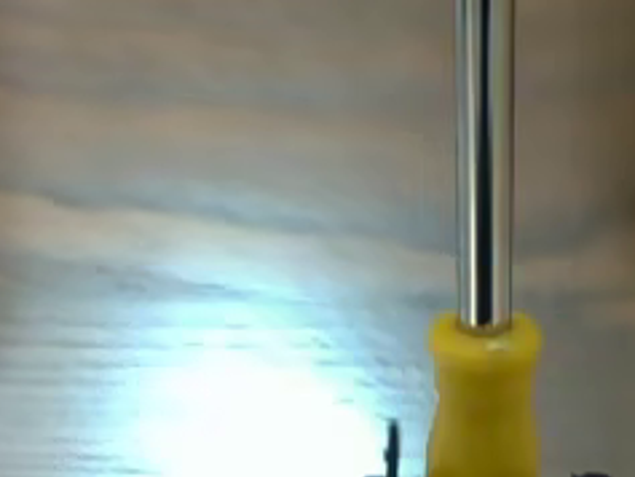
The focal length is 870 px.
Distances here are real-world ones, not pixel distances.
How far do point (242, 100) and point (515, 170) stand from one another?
6.4 centimetres

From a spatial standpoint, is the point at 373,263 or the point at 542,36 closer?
the point at 542,36

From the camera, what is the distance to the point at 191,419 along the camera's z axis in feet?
0.750

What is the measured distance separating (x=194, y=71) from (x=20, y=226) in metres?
0.058

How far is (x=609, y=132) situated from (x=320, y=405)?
0.097 meters

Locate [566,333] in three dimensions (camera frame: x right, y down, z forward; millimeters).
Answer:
(60, 23, 203)

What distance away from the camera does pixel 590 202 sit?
0.194 metres

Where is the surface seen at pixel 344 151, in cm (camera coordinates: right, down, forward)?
(0.7, -2.0, 20.3)

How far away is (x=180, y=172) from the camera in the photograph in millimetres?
212

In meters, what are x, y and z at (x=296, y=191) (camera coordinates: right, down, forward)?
(-0.004, -0.011, 0.207)

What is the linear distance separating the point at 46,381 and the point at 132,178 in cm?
5.9

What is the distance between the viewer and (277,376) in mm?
221

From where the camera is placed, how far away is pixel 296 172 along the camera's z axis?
0.677ft

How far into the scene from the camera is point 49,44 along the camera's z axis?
21.1cm

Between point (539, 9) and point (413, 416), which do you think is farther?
point (413, 416)

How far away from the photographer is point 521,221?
0.198m

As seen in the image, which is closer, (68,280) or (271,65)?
(271,65)

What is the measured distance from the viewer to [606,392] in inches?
8.04

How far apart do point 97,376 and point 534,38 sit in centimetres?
13.6

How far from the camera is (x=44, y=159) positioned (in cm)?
21.8
